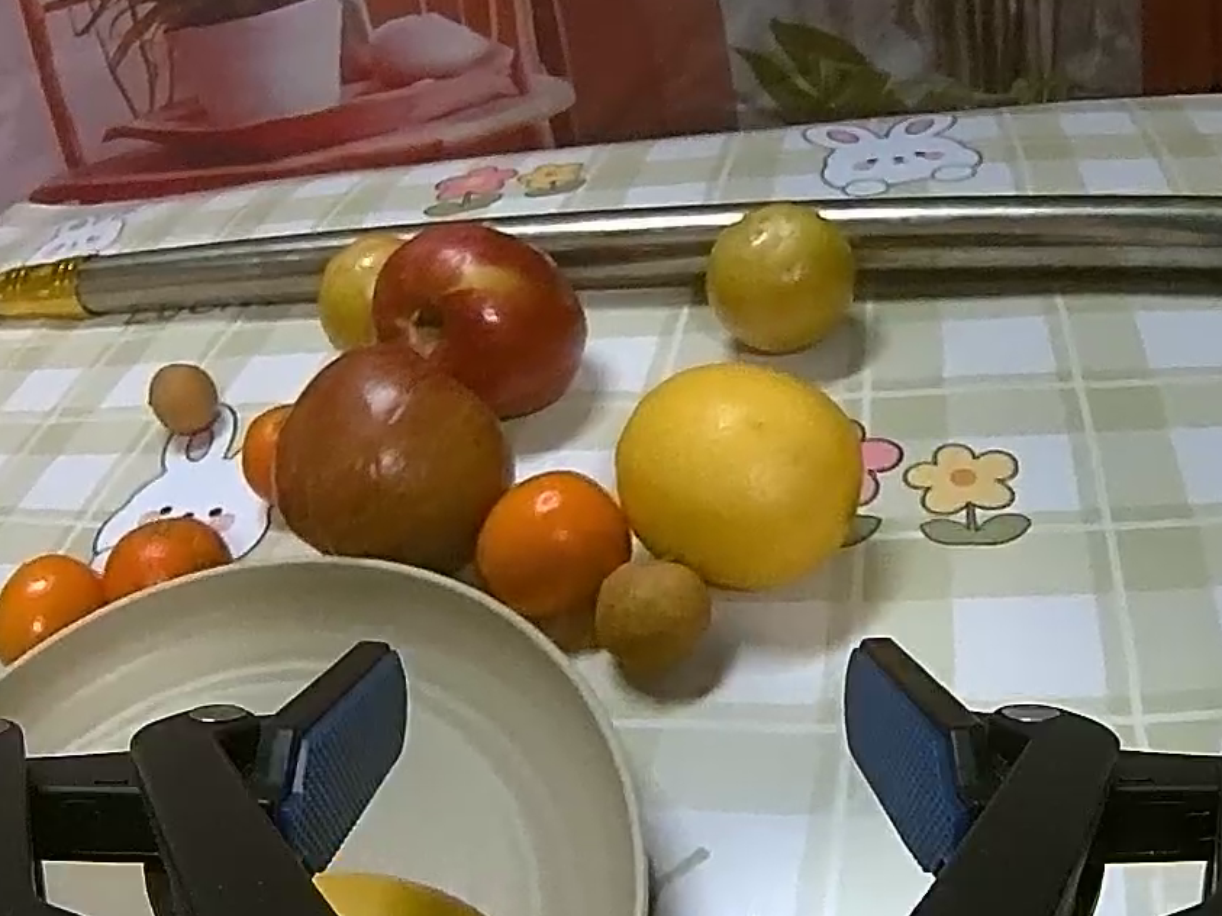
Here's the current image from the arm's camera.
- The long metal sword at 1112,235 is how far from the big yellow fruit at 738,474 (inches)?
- 8in
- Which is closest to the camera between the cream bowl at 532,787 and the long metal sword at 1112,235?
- The nearer one is the cream bowl.
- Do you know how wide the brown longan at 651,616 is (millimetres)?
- Somewhere near 29mm.
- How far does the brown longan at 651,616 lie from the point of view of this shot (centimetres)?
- It's roughly 26cm from the lens.
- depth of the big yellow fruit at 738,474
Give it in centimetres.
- Approximately 26cm.
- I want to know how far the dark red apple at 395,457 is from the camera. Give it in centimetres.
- It's about 28cm away.
